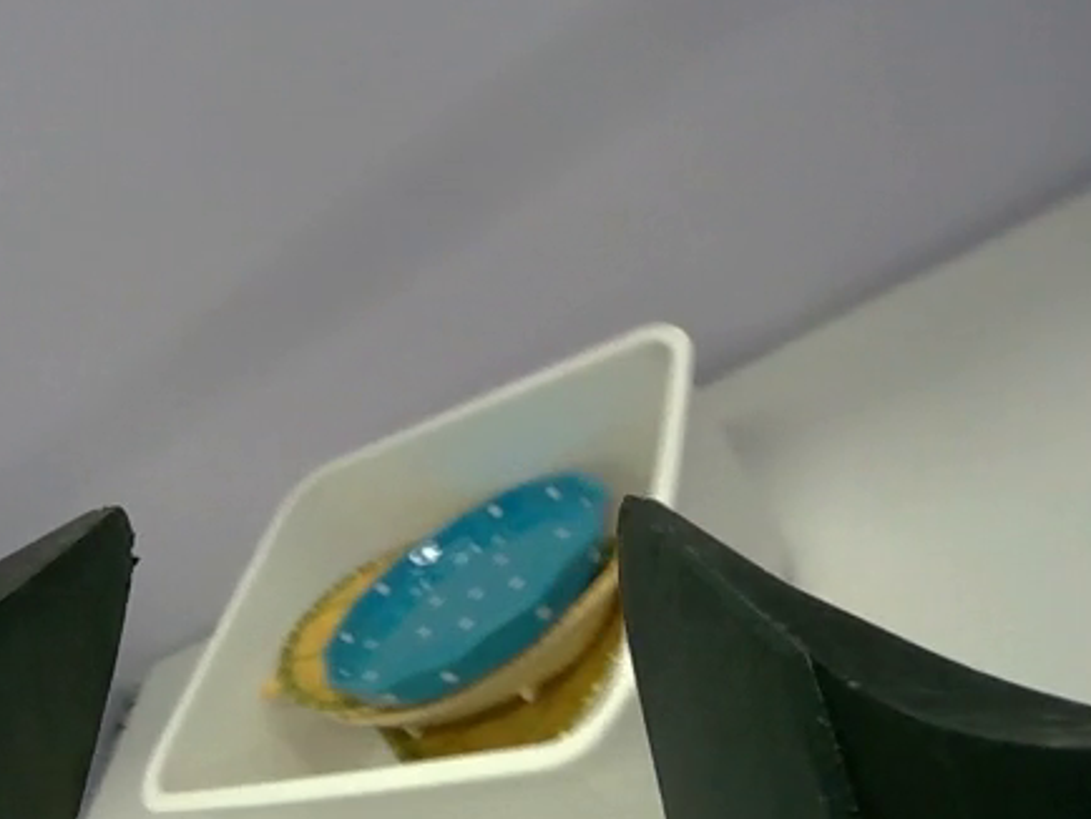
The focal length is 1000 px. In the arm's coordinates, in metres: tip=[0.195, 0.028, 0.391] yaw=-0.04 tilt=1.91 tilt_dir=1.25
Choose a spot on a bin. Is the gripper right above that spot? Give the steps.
Bin: at (428, 782)
Where the gripper would land: below the picture
Error right in the picture ≈ -0.140 m
Error up in the picture ≈ 0.181 m
Picture right, in the arm's axes = (cos(yaw), sin(yaw)) = (cos(-0.04), sin(-0.04)) = (0.999, -0.040)
Picture up, in the arm's axes = (-sin(yaw), cos(yaw)) = (0.040, 0.999)
Move = error right * picture right + error up * picture up = -0.140 * (0.999, -0.040) + 0.181 * (0.040, 0.999) = (-0.133, 0.186) m
Target = tip + move = (0.195, 0.028) + (-0.133, 0.186) = (0.062, 0.214) m
Distance to move = sqrt((-0.133)^2 + 0.186^2) = 0.229 m
Lined up (within 0.02 m)? 0.229 >= 0.02, so no
